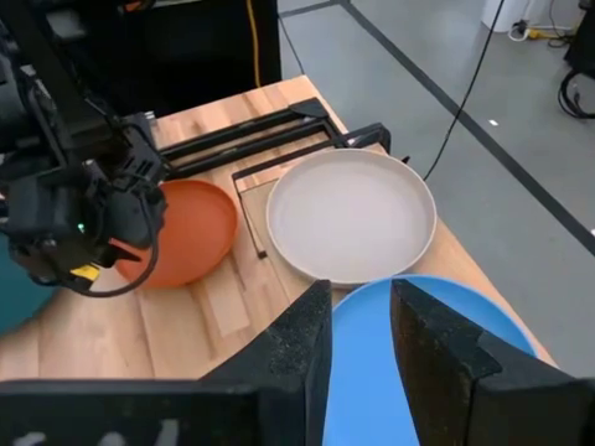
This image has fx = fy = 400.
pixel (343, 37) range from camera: 259 centimetres.
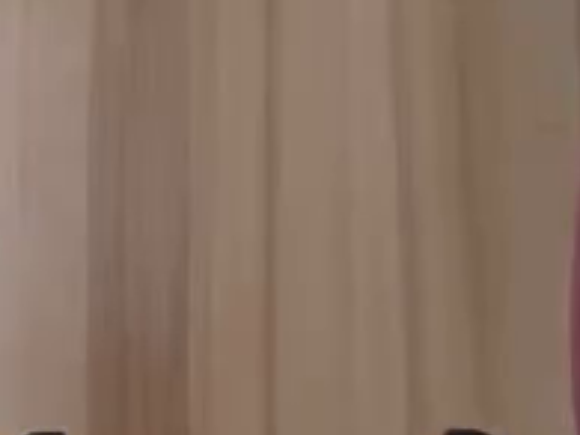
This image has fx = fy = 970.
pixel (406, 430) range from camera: 28 centimetres.
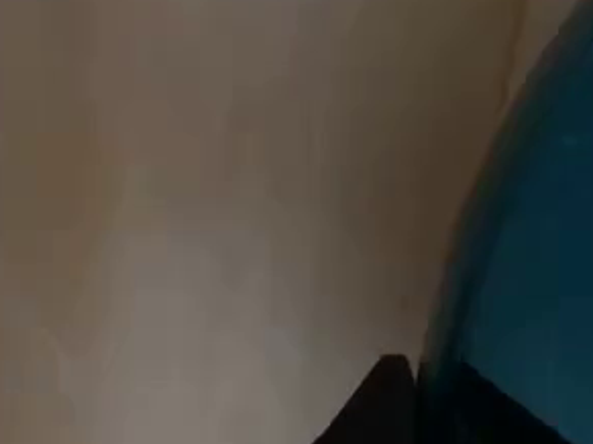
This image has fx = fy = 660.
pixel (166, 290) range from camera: 16 centimetres.
